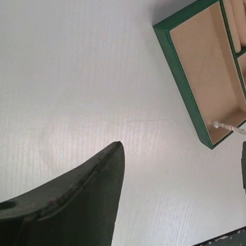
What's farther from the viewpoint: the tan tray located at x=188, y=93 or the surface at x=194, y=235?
The surface at x=194, y=235

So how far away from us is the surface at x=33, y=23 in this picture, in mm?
239 mm

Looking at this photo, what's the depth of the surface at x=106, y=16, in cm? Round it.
26 cm

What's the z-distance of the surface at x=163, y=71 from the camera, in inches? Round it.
12 in

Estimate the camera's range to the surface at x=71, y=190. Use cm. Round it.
9 cm

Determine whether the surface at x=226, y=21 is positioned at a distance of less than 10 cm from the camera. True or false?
False

